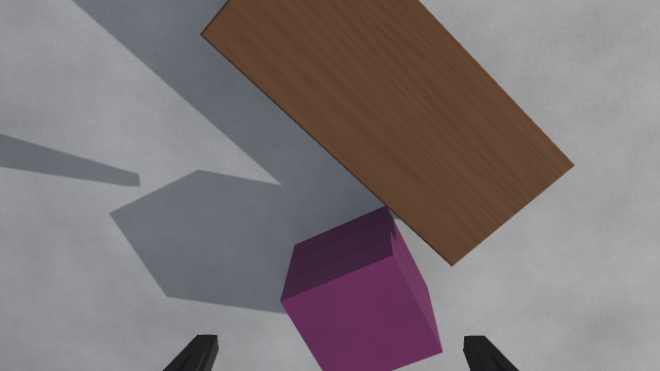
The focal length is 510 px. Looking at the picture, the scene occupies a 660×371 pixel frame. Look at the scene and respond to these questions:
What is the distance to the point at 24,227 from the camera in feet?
0.772

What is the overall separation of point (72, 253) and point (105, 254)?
1.6cm

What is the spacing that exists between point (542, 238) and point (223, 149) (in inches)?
5.68

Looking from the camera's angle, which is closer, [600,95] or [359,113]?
[359,113]

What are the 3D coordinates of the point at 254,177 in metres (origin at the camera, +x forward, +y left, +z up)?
(0.221, 0.033, 0.003)

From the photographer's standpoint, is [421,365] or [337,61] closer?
[337,61]

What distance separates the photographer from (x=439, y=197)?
0.181 meters

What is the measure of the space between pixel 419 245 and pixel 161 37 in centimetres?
13.9

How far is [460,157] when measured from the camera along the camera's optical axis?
176mm

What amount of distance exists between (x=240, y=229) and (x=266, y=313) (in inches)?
1.80

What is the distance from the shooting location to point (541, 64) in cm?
19.8

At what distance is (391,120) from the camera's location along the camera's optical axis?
0.565 feet

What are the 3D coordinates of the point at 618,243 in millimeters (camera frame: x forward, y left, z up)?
(222, -126, -25)

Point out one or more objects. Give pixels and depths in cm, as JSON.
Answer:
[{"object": "block", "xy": [361, 298], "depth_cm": 18.6}]

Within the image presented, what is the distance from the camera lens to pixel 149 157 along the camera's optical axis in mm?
220

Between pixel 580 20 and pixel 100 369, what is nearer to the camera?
pixel 580 20

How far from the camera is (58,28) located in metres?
0.203

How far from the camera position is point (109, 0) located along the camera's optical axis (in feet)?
0.650
